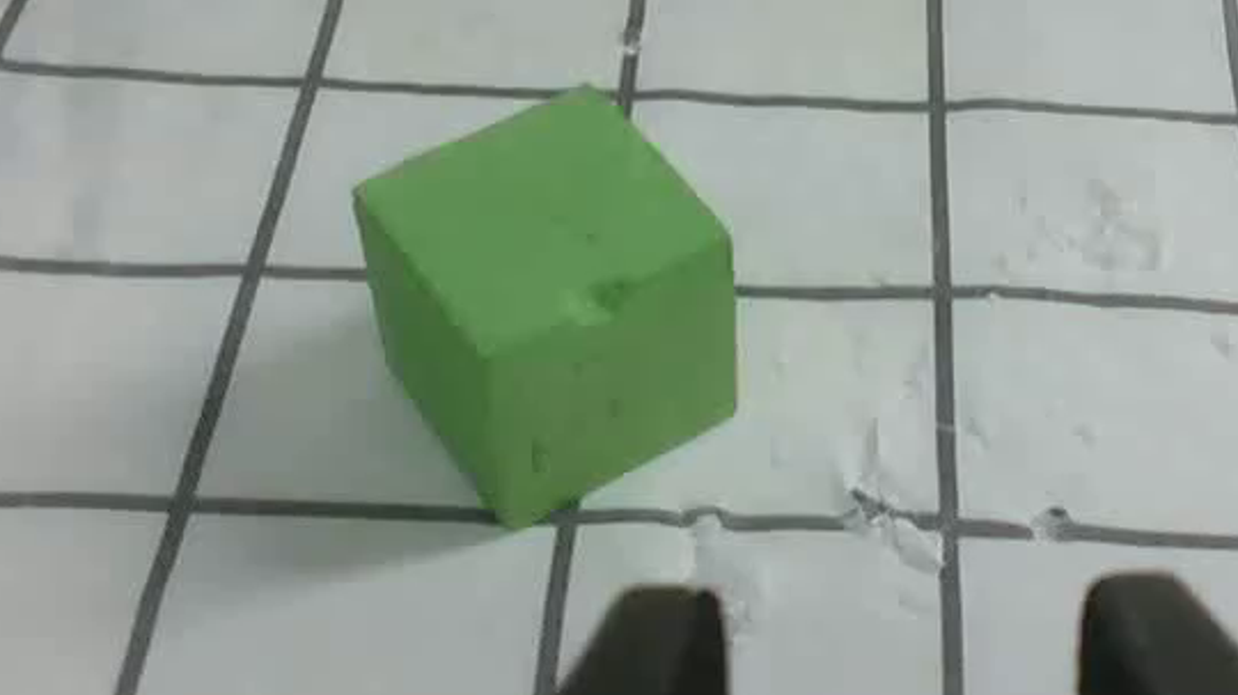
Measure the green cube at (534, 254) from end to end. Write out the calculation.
Real size ~ 4.7 cm
Edges: (471, 134), (644, 463)
Size in the image = sqrt((644 - 471)**2 + (463 - 134)**2) = 372 px
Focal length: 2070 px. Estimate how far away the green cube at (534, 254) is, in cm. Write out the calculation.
Distance = focal length * real size / size in the image = 2070 * 4.7 / 372 = 26.2 cm
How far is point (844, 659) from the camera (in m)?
0.25
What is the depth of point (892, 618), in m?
0.25
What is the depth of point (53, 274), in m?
0.29
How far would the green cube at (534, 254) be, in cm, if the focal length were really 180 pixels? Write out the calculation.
Distance = focal length * real size / size in the image = 180 * 4.7 / 372 = 2.3 cm
